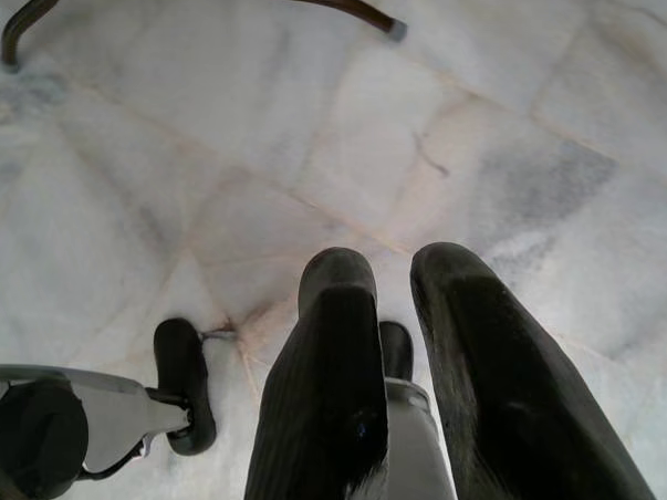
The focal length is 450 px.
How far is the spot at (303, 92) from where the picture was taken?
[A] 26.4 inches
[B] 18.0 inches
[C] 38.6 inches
A
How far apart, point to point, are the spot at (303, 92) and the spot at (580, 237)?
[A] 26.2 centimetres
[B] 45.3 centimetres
B
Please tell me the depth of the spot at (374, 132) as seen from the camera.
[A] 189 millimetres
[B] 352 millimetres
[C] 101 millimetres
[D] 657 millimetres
D
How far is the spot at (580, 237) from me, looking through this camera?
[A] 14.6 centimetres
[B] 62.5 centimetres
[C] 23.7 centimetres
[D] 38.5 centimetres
B
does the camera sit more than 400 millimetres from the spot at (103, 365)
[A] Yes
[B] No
A
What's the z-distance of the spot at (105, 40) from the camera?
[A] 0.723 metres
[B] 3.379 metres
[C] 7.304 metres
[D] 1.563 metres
A
